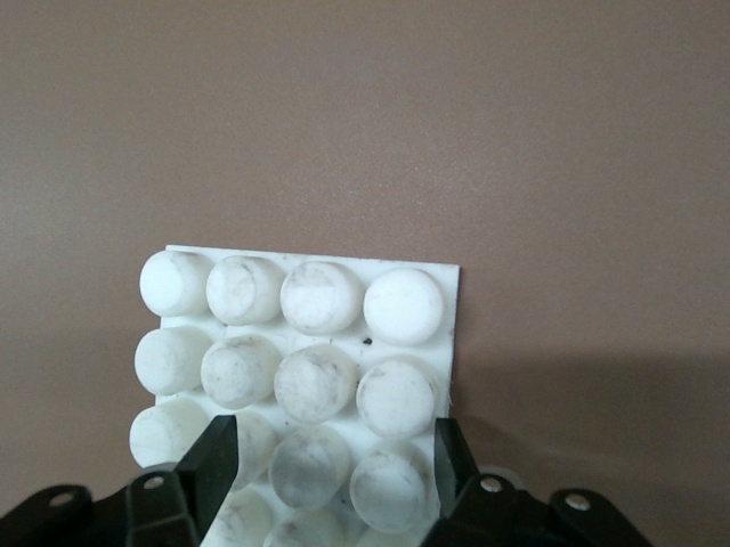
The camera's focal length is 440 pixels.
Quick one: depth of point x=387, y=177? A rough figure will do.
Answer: 7 in or so.
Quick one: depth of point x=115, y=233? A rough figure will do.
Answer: 8 in or so.
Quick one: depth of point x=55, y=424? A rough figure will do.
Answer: 9 in or so.
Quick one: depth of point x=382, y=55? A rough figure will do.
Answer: 7 in or so.
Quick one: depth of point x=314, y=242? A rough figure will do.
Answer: 7 in or so.
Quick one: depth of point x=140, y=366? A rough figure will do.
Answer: 7 in or so.
